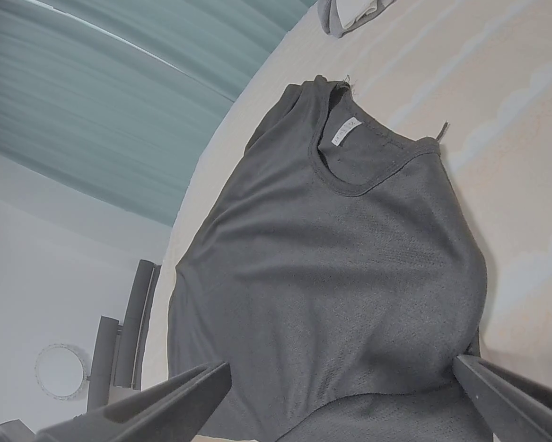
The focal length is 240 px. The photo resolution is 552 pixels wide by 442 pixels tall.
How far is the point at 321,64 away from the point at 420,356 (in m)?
0.446

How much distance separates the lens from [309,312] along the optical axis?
169 millimetres

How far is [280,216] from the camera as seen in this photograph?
0.868ft

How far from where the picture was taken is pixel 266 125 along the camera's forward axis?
42.0cm

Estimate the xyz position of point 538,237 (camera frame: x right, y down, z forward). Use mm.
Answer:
(107, 5, 64)

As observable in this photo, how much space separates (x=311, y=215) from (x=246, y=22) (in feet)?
5.340

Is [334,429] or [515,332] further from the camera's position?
[334,429]

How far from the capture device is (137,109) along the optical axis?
1.746m

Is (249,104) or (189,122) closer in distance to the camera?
(249,104)

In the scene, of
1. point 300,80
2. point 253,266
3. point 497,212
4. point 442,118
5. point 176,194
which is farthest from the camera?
point 176,194

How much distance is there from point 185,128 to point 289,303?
2000mm

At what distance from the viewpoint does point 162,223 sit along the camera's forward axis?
108.68 inches

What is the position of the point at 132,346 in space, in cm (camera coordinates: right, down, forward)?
(-130.9, 104.3, 190.6)

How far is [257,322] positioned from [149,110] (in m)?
2.027

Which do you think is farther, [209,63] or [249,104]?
[209,63]

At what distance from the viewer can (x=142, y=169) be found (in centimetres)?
218.1

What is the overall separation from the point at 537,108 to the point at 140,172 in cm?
257.3

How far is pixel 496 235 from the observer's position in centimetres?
8.2

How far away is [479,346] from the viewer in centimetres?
7.2

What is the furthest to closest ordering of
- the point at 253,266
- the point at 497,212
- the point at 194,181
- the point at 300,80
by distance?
the point at 194,181, the point at 300,80, the point at 253,266, the point at 497,212

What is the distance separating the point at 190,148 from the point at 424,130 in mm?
2109

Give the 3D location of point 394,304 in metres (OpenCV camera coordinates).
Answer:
(0.060, 0.044, 0.112)

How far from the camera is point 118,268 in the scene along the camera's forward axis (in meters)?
2.302
